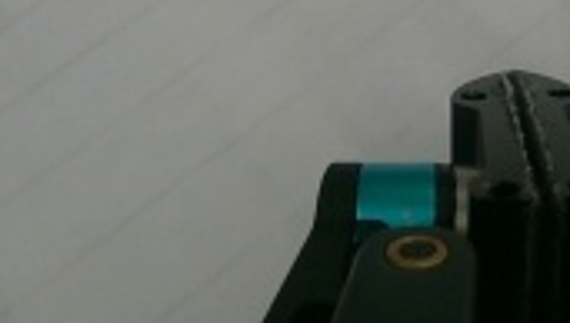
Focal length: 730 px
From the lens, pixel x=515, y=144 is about 8.0cm away.
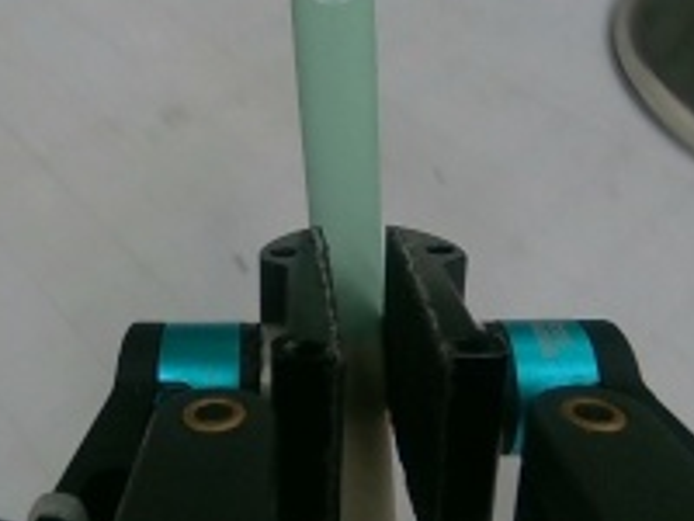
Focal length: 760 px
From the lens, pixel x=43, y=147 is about 22.2cm away.
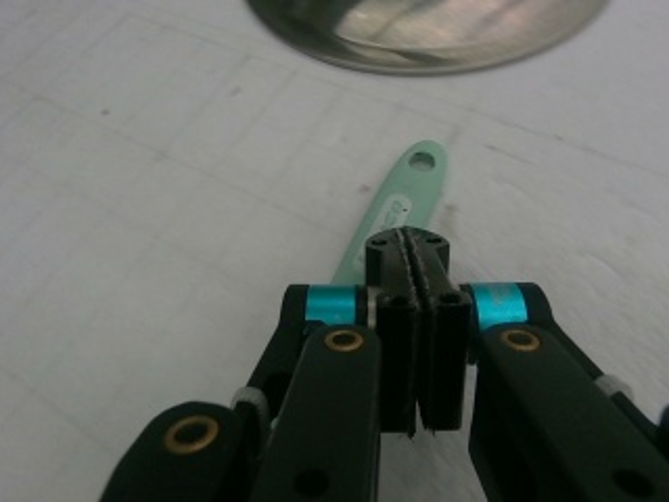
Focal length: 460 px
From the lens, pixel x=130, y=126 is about 14.8cm away.
